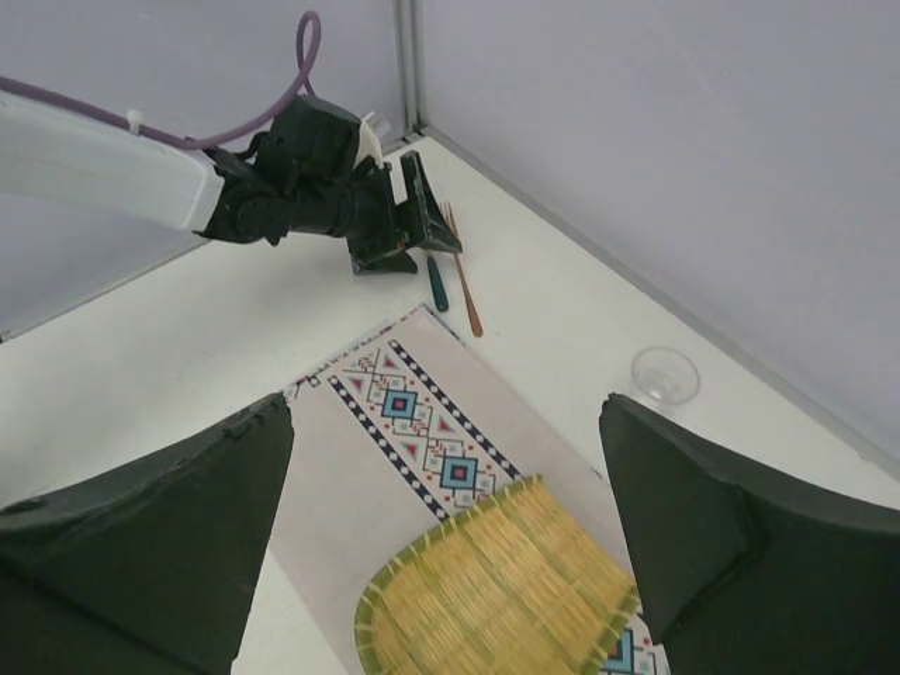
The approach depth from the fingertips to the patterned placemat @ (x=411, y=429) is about 201 mm.
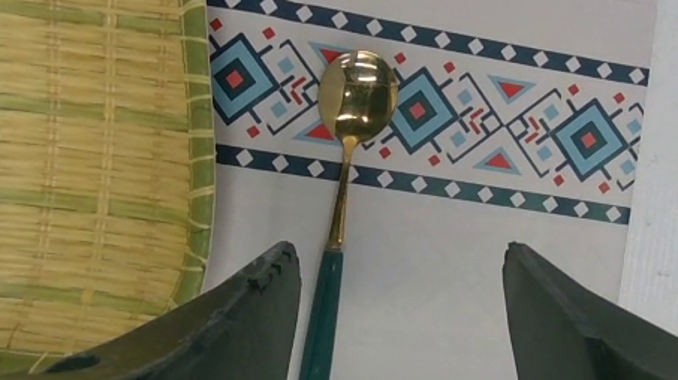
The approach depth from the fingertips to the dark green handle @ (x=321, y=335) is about 51 mm.
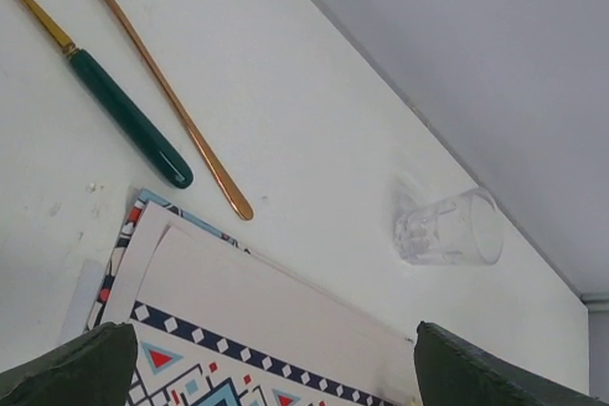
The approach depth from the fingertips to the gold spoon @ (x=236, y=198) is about 147 mm.
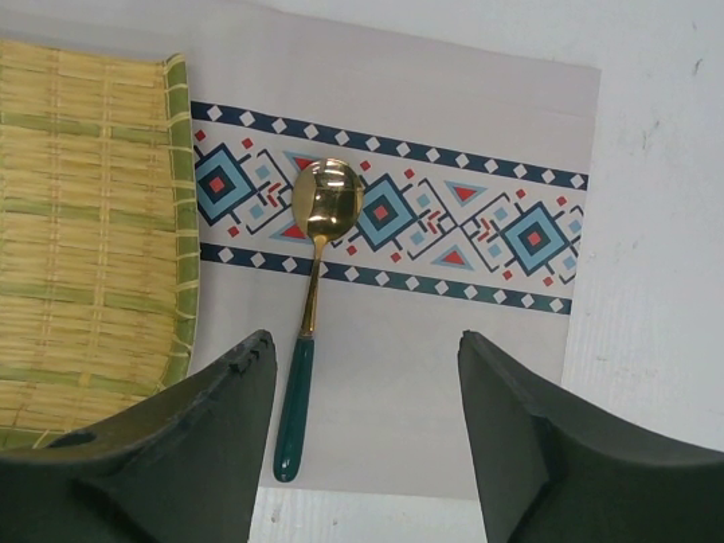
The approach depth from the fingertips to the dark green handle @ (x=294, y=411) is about 52 mm.
